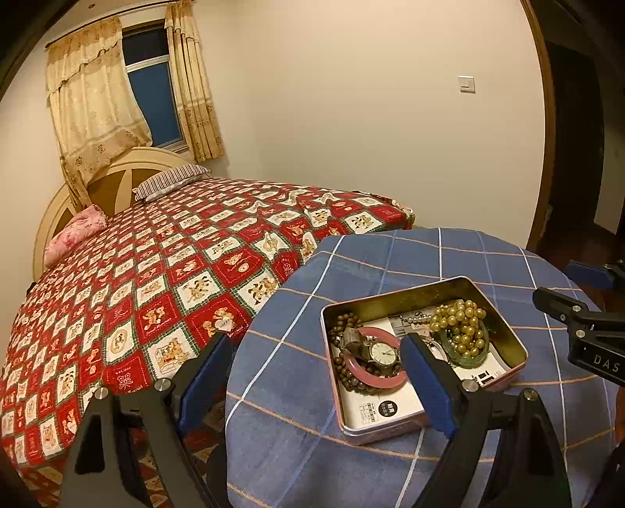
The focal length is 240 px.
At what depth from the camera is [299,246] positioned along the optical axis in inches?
18.90

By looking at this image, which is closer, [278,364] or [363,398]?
[363,398]

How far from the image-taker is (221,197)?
0.977 m

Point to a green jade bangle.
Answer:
[475, 360]

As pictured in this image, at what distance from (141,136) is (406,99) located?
6.733 feet

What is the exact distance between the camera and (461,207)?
1.215m

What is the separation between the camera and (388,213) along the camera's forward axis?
58.9 cm

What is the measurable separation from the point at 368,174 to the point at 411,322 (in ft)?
4.935

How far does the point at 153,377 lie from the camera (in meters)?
0.267

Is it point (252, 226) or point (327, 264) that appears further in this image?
point (252, 226)

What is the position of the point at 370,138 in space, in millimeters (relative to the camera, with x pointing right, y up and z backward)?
(369, 863, -1397)

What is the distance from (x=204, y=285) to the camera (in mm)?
409

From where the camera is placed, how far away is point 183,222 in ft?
2.589

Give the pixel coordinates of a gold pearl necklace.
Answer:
(461,324)

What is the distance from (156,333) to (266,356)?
21.4 centimetres

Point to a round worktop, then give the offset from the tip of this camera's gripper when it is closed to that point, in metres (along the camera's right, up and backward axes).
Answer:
(391, 254), offset (0.132, 0.060, -0.273)

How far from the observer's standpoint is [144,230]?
0.850 meters

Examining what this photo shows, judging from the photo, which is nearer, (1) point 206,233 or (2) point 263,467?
(2) point 263,467

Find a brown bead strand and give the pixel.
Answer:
(344, 367)

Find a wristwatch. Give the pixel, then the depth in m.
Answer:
(381,352), 0.238 m

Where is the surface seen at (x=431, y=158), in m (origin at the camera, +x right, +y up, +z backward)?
(0.687, 0.650, -1.189)

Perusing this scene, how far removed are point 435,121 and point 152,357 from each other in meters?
1.531

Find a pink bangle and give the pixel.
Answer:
[375,381]
